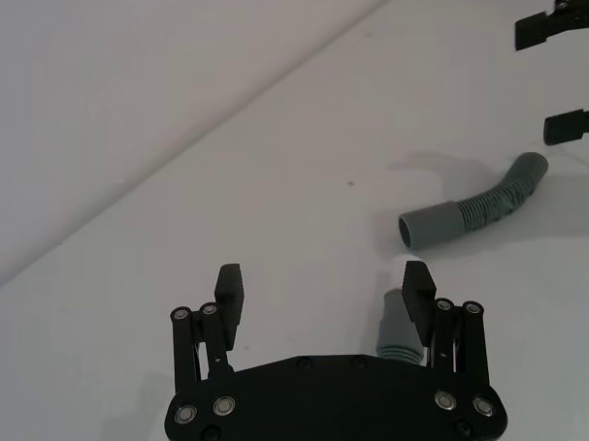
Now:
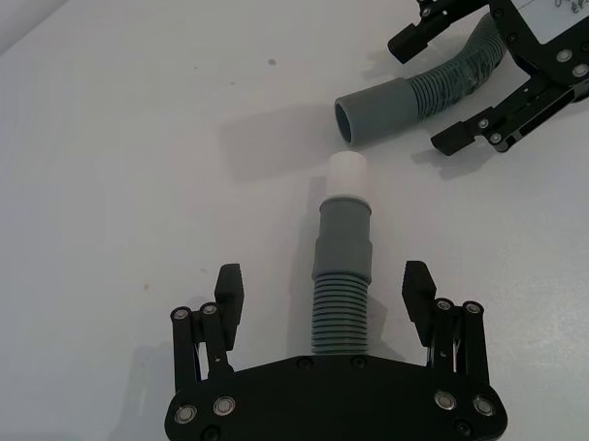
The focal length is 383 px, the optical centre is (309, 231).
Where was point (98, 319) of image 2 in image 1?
hidden
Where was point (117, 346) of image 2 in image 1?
hidden
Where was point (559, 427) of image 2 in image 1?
out of view
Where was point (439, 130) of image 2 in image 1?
[484, 241]
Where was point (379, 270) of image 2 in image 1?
hidden
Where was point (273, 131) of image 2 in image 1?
[349, 236]
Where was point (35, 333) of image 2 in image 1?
hidden
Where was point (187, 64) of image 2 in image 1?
[289, 186]
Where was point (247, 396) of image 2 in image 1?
on the gripper
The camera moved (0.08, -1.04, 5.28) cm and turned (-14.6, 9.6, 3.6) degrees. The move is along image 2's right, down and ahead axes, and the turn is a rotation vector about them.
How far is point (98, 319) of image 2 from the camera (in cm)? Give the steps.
Same point in image 1: hidden, so can't triangulate
Estimated depth ≈ 13.6 cm
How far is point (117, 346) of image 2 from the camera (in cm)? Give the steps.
Same point in image 1: hidden, so can't triangulate
Estimated depth ≈ 13.3 cm
